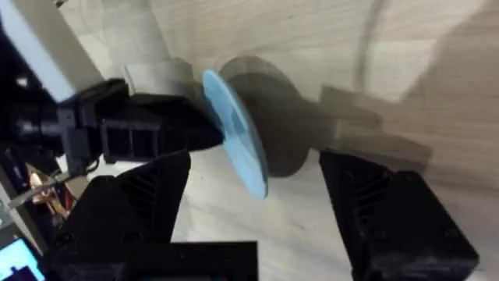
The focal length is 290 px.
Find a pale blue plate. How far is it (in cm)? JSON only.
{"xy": [231, 117], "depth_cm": 24.4}
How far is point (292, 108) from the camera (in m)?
0.228
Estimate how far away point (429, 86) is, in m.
0.162
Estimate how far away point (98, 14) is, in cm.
35.6
